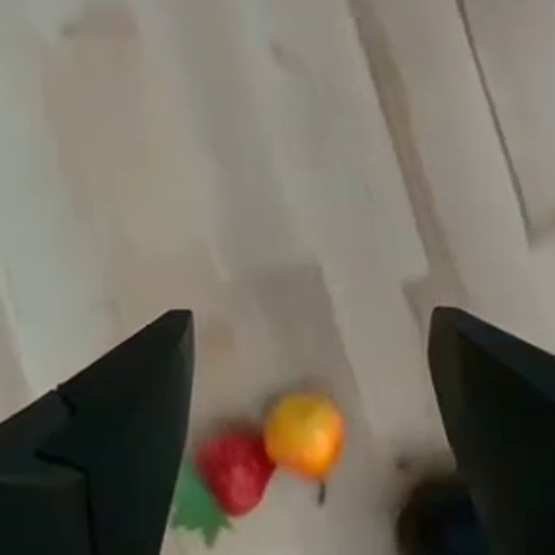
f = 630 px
> With the gripper camera view in mind, would the orange fruit at [304, 425] be wider than 2 inches?
No.
> Please state how far the orange fruit at [304, 425] has to travel left/right, up/down and forward/back, in directions relative to the camera, to get to the red strawberry at [237, 467]. Measure in inches. Round it.
1 inch to the left, 1 inch down, 0 inches back.
> Does the red strawberry at [237, 467] have a width below 2 inches?
Yes.
